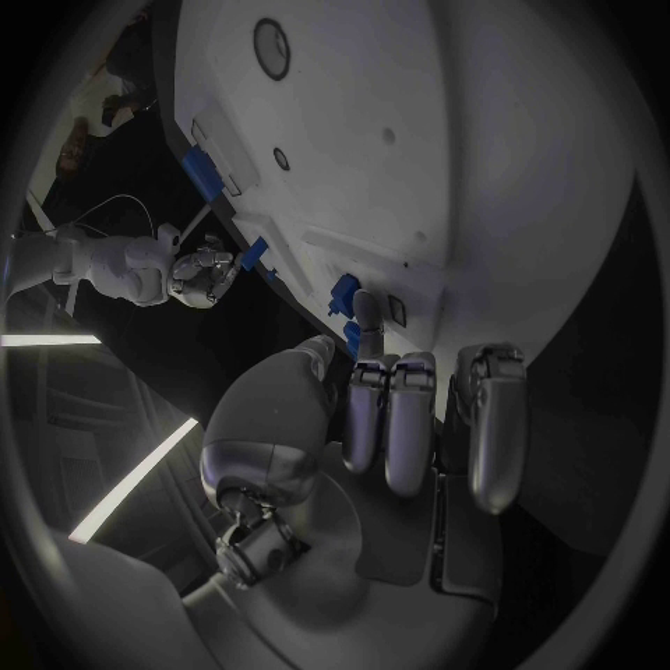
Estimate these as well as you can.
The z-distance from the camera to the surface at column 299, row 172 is 83 mm.
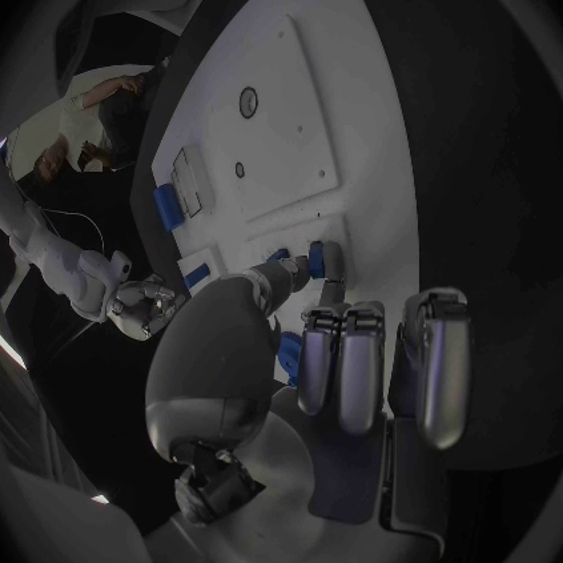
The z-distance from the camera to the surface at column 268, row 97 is 113 mm.
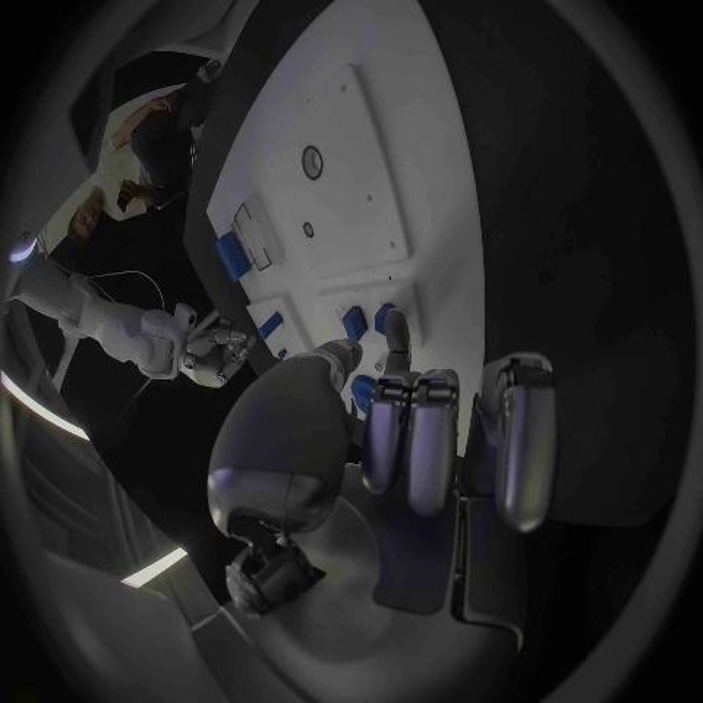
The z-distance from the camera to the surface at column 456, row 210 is 102 mm.
